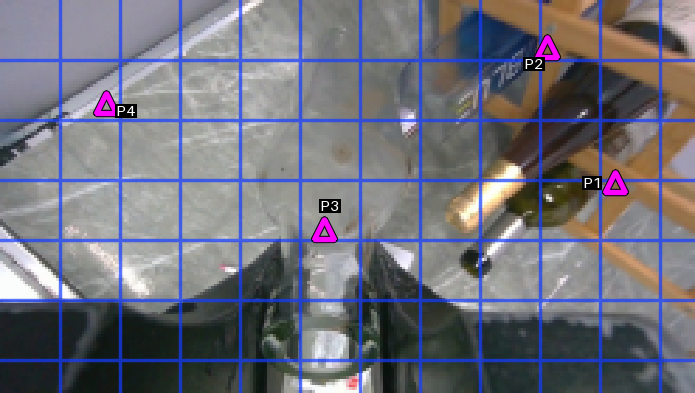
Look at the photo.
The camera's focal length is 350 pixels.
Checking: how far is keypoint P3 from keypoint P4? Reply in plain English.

The segment joining keypoint P3 and keypoint P4 has a length of 28.8 cm.

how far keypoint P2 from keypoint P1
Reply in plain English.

The Euclidean distance from keypoint P2 to keypoint P1 measures 13.1 cm.

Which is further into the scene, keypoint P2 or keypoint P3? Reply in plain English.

Between keypoint P2 and keypoint P3, the object deeper in the scene is keypoint P2.

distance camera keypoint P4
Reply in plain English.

Keypoint P4 has a depth from the camera of 30.1 cm.

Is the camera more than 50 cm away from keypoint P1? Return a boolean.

False

